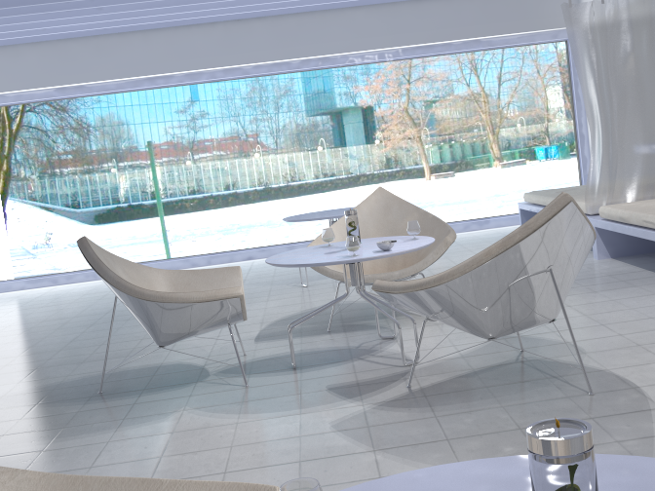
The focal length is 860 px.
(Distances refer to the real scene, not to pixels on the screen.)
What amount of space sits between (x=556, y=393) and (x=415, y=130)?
769cm

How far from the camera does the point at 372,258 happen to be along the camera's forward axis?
3791mm

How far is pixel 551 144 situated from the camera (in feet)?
35.2

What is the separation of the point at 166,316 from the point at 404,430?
1314mm

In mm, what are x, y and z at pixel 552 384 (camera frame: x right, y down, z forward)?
(882, 546, 3364)

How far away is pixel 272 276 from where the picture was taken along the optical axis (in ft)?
25.1

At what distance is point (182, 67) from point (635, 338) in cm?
609

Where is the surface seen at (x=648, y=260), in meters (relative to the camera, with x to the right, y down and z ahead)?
(2.22, 0.11, 5.88)

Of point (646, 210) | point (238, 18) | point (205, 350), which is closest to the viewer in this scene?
point (205, 350)

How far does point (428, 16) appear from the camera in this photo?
879cm

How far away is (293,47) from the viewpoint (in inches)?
346

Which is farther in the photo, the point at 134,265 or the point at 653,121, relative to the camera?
the point at 653,121

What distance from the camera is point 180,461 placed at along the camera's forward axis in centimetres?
308

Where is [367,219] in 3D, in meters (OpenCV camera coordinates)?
(0.25, -0.16, 5.39)

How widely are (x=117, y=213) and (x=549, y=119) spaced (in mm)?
5470

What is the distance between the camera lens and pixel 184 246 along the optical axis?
10741 millimetres

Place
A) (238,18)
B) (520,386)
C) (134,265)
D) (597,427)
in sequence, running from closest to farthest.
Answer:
(597,427)
(520,386)
(134,265)
(238,18)

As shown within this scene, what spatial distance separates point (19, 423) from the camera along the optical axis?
12.7 feet

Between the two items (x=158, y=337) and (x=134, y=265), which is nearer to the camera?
(x=158, y=337)

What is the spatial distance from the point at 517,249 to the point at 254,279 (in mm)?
4679

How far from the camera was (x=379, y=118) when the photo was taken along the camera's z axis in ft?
34.9

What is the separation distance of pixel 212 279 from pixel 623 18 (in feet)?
11.7

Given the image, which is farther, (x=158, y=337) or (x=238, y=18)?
(x=238, y=18)
